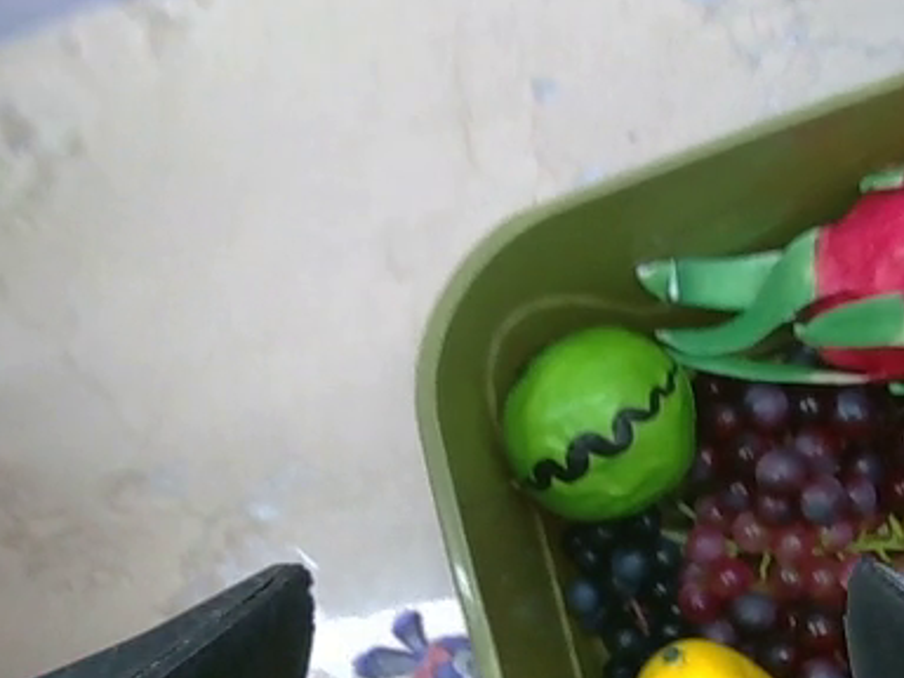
Q: Is the green fruit located at (599, 413) too wide to fit between gripper fingers opened all the way to 40 mm?
A: yep
Q: Must the green fruit located at (599, 413) go left or right to be in the horizontal centre of the picture?
A: left
